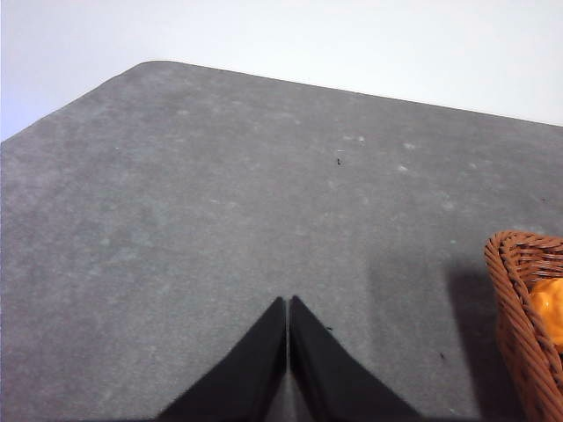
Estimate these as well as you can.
(1) distance camera the surface at 359,14
I need it in centimetres.
Solution: 66.5
(2) Where along the depth axis is the surface at 501,132, counting from the camera? I need it in centimetres.
Solution: 65.6
(3) How do the surface at 226,97 and the surface at 201,185 compare, which is closer to the camera?
Solution: surface at 201,185
(4) Roughly how far is the surface at 359,14 from the surface at 201,185 in the actual scene? I need it in centimetres.
Solution: 44.8
